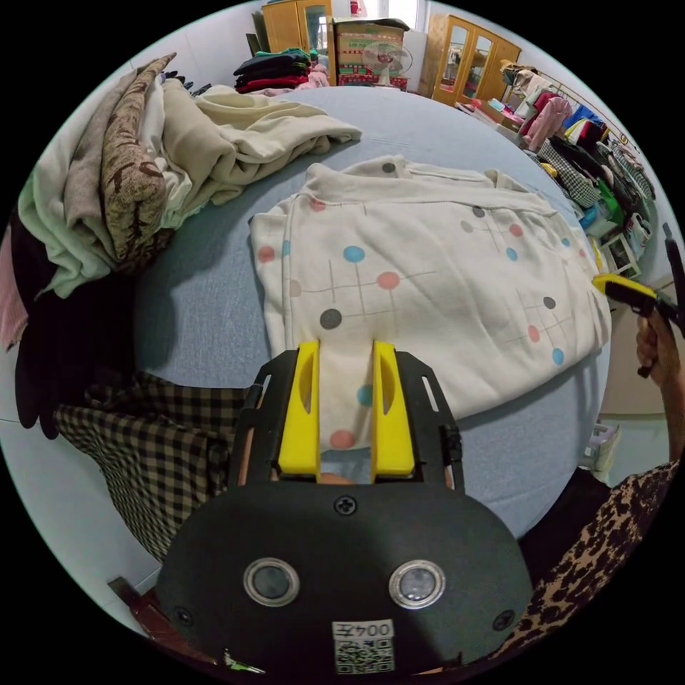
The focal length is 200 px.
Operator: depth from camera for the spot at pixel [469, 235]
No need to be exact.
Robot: about 188 millimeters
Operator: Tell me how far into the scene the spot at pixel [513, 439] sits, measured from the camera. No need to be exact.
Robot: about 181 millimeters
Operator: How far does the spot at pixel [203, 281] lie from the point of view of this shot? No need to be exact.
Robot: about 217 millimeters
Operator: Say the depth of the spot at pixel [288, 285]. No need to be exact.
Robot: about 178 millimeters
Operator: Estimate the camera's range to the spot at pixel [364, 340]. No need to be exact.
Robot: about 178 millimeters
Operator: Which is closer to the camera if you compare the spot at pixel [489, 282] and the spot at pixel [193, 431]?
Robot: the spot at pixel [193, 431]
